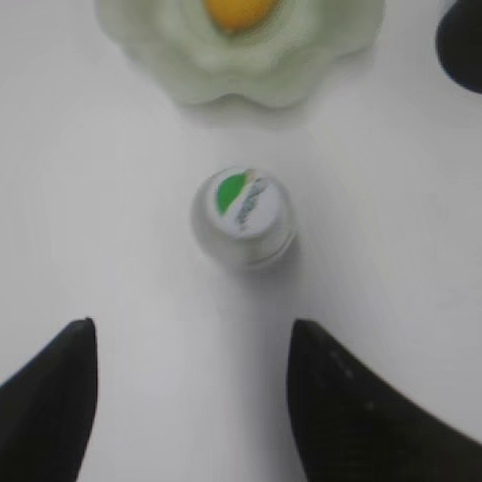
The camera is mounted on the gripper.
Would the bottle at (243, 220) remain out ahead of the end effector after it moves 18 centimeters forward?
No.
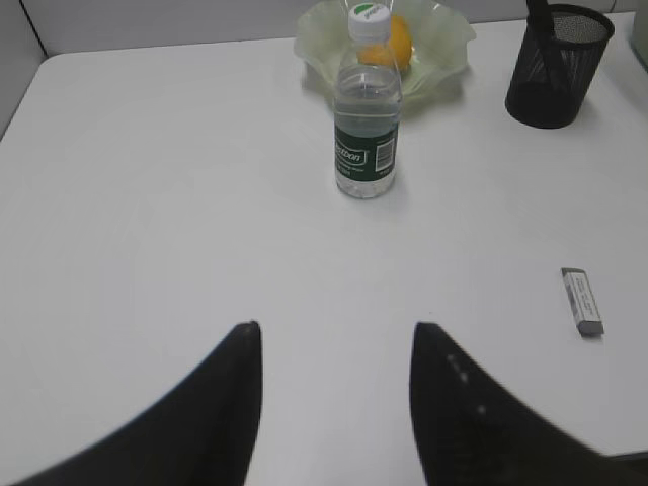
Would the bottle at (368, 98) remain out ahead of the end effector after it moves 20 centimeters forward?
Yes.
